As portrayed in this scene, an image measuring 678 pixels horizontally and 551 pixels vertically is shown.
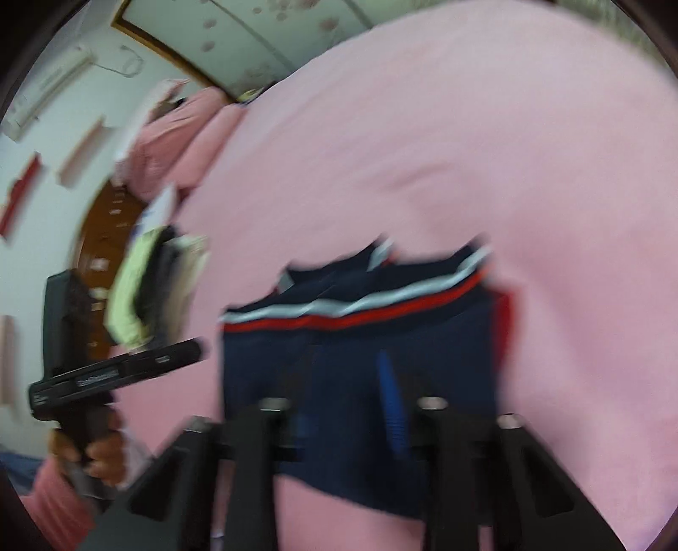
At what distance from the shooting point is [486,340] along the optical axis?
7.08 inches

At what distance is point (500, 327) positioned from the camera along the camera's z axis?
0.596ft

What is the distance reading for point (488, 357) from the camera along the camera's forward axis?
173 mm

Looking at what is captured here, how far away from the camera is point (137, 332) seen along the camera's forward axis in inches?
22.30
